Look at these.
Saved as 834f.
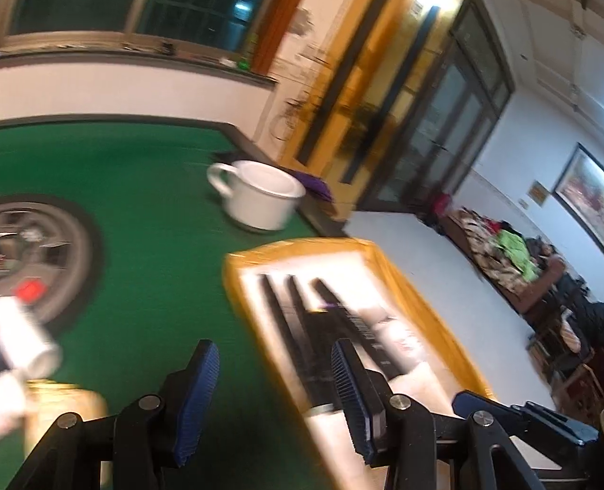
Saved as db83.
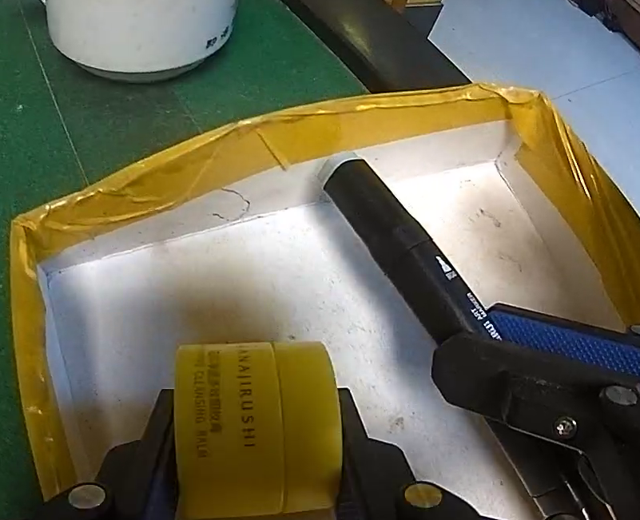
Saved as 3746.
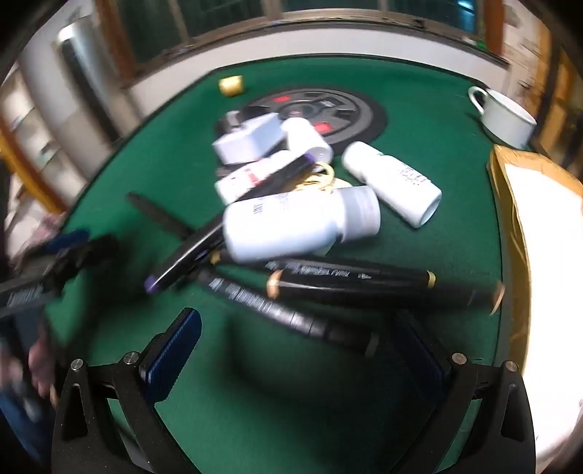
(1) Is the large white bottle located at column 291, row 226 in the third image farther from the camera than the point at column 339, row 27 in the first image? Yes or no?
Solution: no
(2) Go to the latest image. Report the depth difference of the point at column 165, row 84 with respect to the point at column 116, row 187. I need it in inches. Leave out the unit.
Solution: 32
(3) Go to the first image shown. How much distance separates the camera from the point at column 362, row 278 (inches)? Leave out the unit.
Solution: 14
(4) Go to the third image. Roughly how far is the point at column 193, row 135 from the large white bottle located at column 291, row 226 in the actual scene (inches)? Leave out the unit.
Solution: 10
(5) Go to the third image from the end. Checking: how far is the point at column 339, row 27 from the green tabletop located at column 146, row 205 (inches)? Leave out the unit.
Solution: 61
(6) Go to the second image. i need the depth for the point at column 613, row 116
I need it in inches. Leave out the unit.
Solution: 78
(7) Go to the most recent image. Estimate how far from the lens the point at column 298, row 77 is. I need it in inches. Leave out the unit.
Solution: 13
